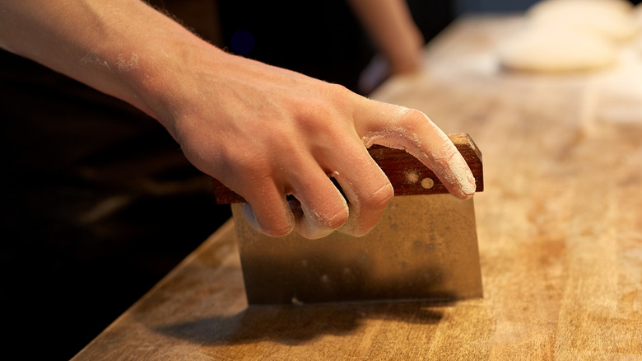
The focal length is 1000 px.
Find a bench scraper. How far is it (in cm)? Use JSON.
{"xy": [381, 255], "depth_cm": 63.3}
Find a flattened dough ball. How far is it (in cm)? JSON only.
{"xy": [555, 50], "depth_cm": 121.2}
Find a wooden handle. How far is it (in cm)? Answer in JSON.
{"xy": [397, 172], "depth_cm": 59.2}
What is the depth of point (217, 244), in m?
0.757
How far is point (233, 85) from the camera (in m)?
0.555
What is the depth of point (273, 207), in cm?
55.7
